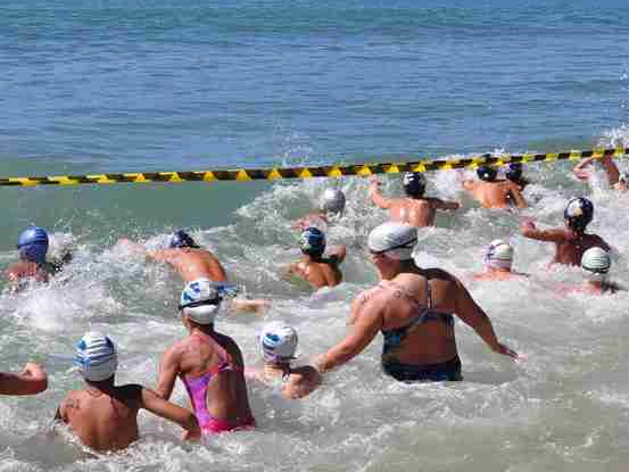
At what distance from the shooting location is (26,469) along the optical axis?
7004 millimetres

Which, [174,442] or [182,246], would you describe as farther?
[182,246]

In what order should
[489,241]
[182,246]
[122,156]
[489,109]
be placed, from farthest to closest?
[489,109]
[122,156]
[489,241]
[182,246]

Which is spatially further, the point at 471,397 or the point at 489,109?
the point at 489,109

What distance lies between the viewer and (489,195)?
14790 mm

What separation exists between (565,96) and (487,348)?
18526 mm

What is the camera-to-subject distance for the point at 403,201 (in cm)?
1354

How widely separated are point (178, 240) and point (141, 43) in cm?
2740

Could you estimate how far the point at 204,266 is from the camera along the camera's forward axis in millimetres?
10805

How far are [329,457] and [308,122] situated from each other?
15.8 metres

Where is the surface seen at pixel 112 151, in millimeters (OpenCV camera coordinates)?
(-3101, -1289, 19220)

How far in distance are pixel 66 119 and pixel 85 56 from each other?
11.9 m

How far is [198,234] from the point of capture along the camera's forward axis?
1395 centimetres

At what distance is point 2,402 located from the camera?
7936 mm

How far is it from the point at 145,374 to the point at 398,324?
215cm

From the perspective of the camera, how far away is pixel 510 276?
1081 centimetres

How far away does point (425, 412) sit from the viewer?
7.86 meters

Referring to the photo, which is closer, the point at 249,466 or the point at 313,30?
the point at 249,466

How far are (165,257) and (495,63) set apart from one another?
24.0 metres

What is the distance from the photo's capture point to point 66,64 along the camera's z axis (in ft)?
102

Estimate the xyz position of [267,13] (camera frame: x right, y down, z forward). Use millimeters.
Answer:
(-2010, -9617, 54128)

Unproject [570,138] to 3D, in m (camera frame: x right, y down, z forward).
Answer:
(4.46, -1.71, 21.80)

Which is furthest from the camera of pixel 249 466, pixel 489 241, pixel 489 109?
pixel 489 109
